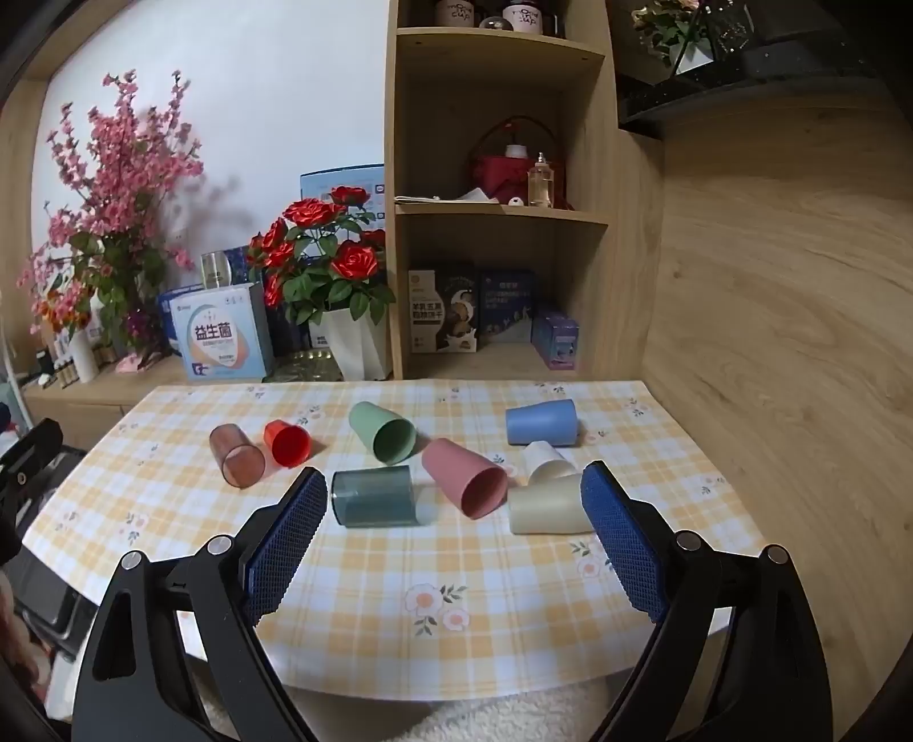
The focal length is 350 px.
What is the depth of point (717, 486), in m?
0.415
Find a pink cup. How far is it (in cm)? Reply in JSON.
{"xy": [465, 477], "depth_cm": 38.3}
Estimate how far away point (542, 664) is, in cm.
23.3
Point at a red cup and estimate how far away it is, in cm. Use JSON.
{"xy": [287, 443], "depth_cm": 48.3}
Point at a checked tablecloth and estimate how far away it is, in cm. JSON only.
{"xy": [371, 577], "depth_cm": 32.7}
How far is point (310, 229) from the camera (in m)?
0.550
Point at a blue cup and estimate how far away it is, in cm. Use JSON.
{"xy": [541, 421], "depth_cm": 51.1}
